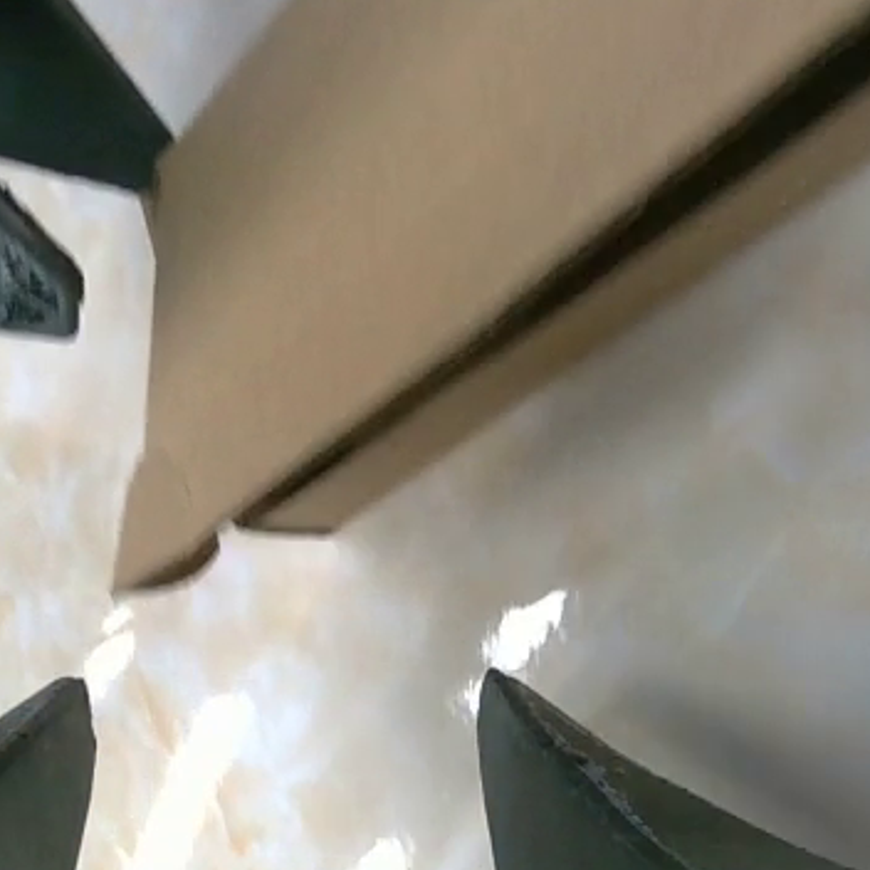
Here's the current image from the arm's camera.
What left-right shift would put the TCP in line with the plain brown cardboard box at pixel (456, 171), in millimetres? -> 22 mm right
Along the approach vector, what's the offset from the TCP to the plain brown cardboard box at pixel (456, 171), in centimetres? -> 3.7 cm
